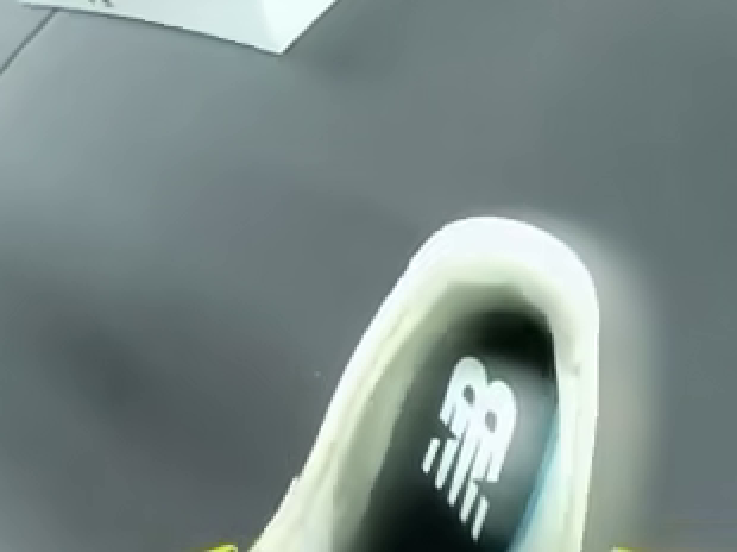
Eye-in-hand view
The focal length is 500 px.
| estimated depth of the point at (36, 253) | 26.8 centimetres |
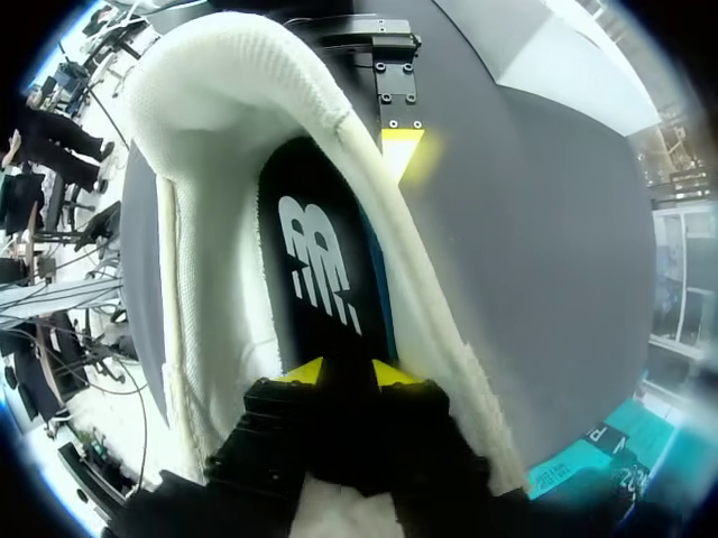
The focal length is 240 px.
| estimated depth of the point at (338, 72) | 12.8 centimetres |
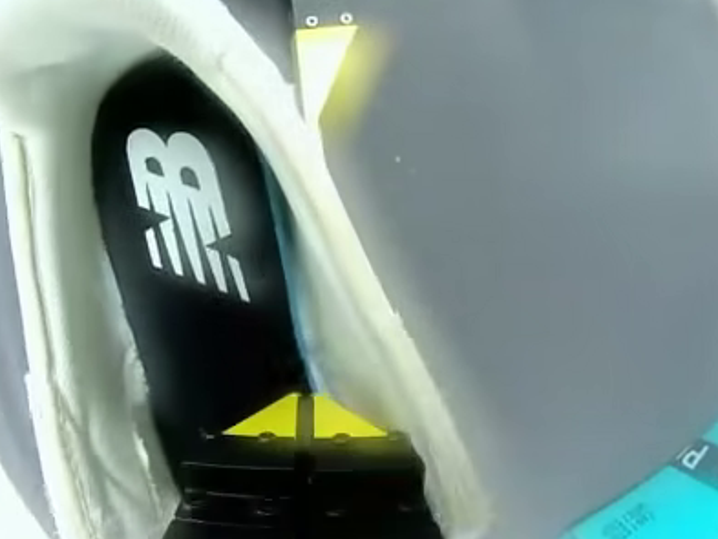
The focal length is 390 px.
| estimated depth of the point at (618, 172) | 17.5 centimetres |
